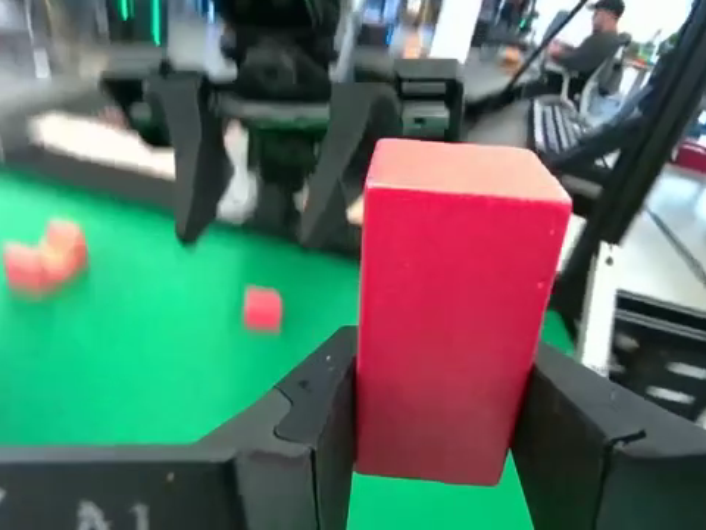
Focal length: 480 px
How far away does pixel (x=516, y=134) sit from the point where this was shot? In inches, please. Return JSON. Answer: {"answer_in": 38.5}
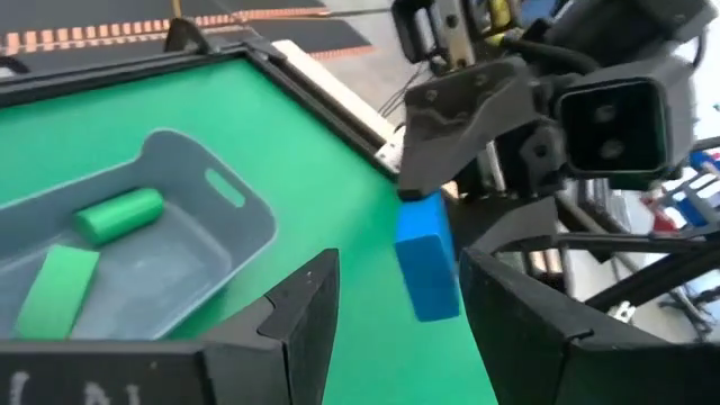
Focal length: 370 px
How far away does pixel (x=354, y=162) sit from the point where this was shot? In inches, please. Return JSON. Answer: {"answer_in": 24.0}
